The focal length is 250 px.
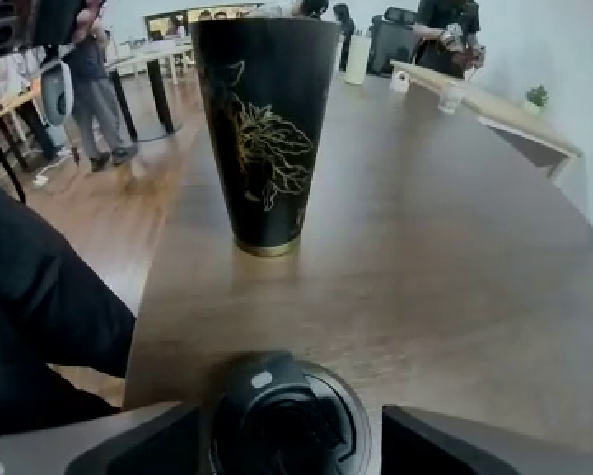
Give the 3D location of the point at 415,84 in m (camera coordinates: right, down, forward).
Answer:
(0.461, -0.614, 0.877)

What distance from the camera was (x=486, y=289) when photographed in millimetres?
211

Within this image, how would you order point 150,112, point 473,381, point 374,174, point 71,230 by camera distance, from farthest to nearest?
1. point 150,112
2. point 71,230
3. point 374,174
4. point 473,381

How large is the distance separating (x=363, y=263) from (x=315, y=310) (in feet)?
0.23

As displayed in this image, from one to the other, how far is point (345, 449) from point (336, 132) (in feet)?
1.45

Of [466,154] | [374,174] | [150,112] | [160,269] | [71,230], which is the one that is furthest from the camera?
[150,112]

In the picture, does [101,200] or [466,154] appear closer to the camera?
[466,154]

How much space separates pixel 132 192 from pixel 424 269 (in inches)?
74.32

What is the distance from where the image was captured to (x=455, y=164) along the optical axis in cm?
40.2

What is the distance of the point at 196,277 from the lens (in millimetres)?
200

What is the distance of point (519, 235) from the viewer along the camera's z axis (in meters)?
0.28

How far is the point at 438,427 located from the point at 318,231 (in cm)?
20.5

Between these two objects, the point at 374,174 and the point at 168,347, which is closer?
the point at 168,347

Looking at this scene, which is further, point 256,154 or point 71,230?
point 71,230

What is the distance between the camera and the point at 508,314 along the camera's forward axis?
192 millimetres

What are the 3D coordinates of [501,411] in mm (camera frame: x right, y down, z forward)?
(161, 126, 128)

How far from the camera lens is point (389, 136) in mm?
444

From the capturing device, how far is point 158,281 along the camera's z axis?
0.638 feet

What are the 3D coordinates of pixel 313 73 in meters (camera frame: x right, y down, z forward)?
(0.009, -0.090, 0.128)

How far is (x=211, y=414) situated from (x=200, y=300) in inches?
3.44

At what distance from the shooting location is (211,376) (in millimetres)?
143

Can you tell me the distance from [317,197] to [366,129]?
252 mm

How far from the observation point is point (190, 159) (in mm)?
336
